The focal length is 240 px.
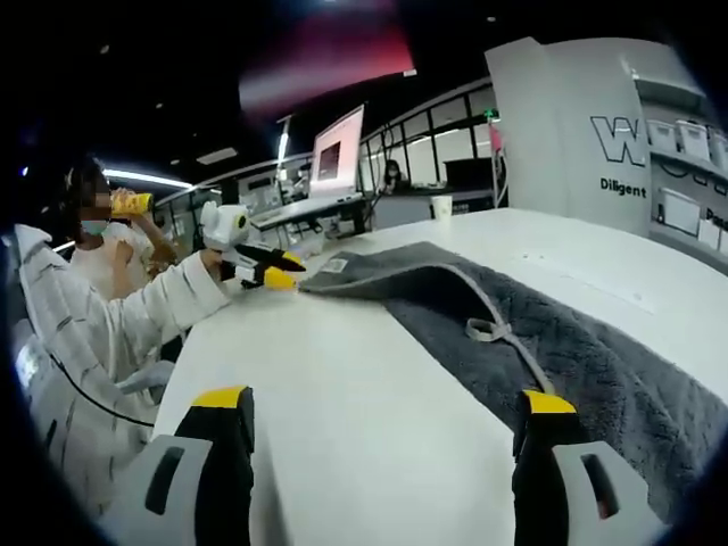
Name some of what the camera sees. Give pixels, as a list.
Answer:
- towel [593, 364]

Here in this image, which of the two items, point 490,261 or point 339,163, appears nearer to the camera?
point 490,261

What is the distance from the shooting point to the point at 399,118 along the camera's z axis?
4.490m

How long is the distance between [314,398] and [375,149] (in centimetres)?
661.5

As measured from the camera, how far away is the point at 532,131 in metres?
1.792

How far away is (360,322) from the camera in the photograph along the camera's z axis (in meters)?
0.285

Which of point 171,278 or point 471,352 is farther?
point 171,278

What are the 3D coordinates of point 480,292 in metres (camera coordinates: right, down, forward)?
(0.096, 0.009, 0.211)

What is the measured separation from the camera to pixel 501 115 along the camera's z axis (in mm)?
1992

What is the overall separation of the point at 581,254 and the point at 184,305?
78.7 cm

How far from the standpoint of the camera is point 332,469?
0.120 meters

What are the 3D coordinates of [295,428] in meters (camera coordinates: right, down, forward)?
(-0.063, 0.111, 0.153)

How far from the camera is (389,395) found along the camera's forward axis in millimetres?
177

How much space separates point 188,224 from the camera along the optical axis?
14.239 feet

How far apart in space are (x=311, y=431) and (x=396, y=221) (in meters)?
2.837

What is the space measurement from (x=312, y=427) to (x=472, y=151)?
4.226m

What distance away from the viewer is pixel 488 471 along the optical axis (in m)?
0.101

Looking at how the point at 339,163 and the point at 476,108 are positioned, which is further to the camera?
the point at 476,108
